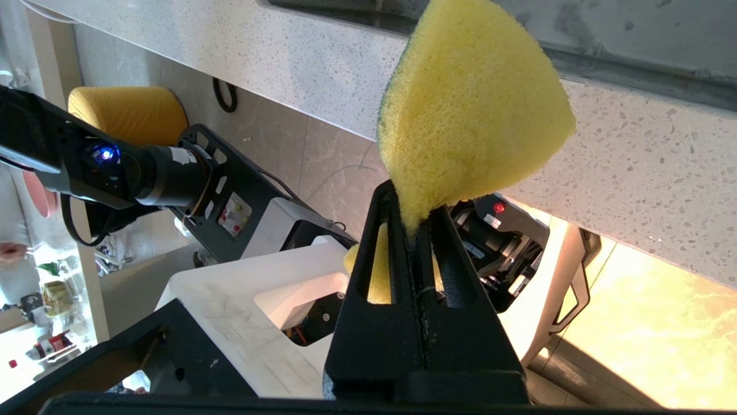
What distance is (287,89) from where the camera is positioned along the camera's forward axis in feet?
1.42

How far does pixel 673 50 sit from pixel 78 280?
165.8 centimetres

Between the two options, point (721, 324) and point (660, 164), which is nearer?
point (660, 164)

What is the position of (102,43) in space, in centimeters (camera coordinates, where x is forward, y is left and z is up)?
(261.9, 190.8, 118.8)

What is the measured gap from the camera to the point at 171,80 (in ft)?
7.19

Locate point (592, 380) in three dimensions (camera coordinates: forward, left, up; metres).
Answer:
(1.159, -0.702, -0.537)

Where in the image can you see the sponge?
[472,110]

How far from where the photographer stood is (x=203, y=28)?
19.36 inches

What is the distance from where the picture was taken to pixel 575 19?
437 millimetres

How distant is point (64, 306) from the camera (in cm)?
137.1

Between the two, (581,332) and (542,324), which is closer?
(542,324)

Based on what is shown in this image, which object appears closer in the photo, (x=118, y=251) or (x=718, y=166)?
(x=718, y=166)

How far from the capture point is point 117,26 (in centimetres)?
62.9

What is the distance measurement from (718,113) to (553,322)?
0.89 metres

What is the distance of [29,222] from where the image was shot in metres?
1.50

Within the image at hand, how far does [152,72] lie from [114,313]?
154.4 centimetres

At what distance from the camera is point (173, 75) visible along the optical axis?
85.49 inches

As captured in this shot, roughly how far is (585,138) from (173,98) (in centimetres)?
240.6
